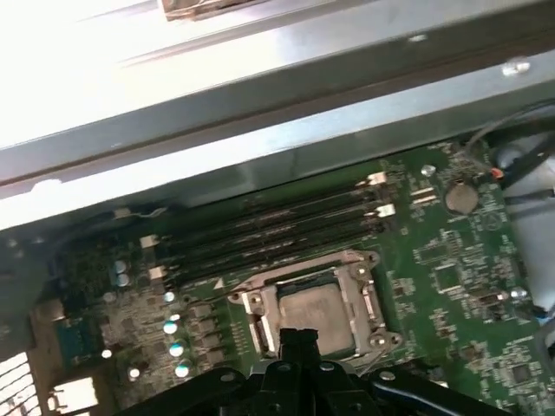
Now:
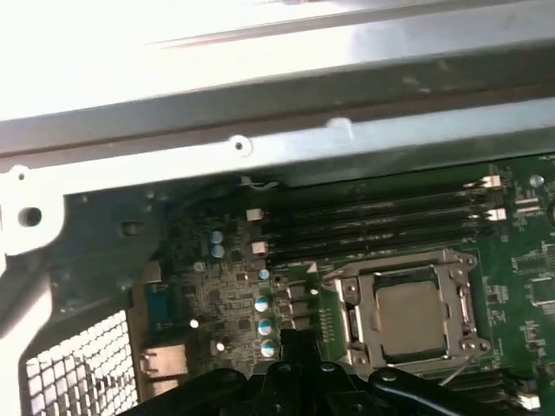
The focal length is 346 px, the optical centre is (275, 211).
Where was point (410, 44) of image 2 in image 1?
[299, 50]
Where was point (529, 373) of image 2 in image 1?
[442, 359]
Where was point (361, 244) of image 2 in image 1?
[263, 255]
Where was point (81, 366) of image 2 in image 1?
out of view
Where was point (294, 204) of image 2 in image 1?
[193, 224]
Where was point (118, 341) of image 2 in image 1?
[18, 383]
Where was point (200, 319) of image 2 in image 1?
[115, 347]
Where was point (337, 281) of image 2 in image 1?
[243, 294]
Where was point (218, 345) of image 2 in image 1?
[133, 371]
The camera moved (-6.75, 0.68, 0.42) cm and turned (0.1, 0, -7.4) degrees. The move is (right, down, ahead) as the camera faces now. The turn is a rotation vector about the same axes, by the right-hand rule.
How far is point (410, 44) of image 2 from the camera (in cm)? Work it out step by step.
Same point in image 1: (299, 50)
Lens distortion: small
Without the rotation = (299, 50) rotated by (-0.1, 0, 7.4) degrees = (319, 55)
Parallax in x = 319 - 410 = -91 px
Pixels from centre = 319 - 275 = 44 px
Depth = (focal length * move right - pixels from centre * move ahead) / parallax = (346 * (-6.75) - 44 * 0.42) / (-91) = (-2335.5 - 18.48) / (-91) = -2353.98 / (-91) = 25.9 cm
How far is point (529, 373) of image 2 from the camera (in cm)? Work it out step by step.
Same point in image 1: (442, 359)
Lens distortion: small
Without the rotation = (442, 359) rotated by (-0.1, 0, 7.4) degrees = (422, 380)
Parallax in x = 422 - 529 = -107 px
Pixels from centre = 422 - 275 = 147 px
Depth = (focal length * move right - pixels from centre * move ahead) / parallax = (346 * (-6.75) - 147 * 0.42) / (-107) = (-2335.5 - 61.74) / (-107) = -2397.24 / (-107) = 22.4 cm
